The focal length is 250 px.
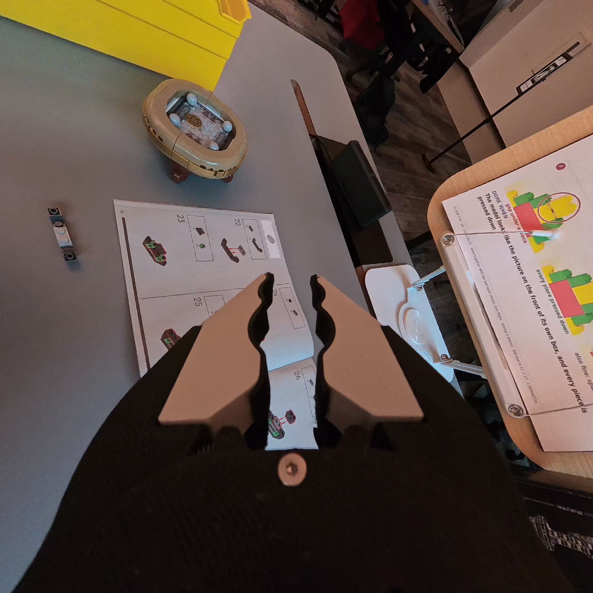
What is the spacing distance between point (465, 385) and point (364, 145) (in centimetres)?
187.8

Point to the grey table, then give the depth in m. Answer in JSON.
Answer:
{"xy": [64, 128], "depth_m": 0.230}

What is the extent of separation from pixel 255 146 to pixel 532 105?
6.567 meters

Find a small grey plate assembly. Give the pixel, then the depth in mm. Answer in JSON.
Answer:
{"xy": [62, 236], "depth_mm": 200}

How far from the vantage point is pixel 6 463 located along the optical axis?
156 mm

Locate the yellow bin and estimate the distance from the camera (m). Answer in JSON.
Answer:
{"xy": [144, 29], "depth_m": 0.258}

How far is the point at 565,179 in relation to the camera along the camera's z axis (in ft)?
0.802

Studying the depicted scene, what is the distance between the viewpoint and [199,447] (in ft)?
0.198

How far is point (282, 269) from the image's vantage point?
0.320 meters

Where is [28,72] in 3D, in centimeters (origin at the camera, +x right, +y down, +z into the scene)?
(-24.5, -20.5, 22.8)

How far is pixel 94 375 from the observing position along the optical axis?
0.626 feet

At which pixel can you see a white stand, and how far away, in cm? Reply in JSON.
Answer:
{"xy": [413, 324], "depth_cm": 42.6}

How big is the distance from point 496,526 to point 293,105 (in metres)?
0.549

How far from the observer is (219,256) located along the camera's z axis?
0.909 ft

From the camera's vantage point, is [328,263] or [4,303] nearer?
[4,303]

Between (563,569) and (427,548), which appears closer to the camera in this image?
(427,548)

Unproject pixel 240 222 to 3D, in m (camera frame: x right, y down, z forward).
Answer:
(-0.069, -0.092, 0.307)

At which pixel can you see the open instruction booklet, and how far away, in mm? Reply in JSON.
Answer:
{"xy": [199, 243], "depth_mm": 269}

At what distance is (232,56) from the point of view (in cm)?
39.0

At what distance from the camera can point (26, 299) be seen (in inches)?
7.20

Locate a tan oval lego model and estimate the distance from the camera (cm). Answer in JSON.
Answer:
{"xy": [194, 128], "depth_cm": 25.4}

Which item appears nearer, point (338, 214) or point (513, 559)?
point (513, 559)

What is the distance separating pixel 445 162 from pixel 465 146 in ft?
4.223
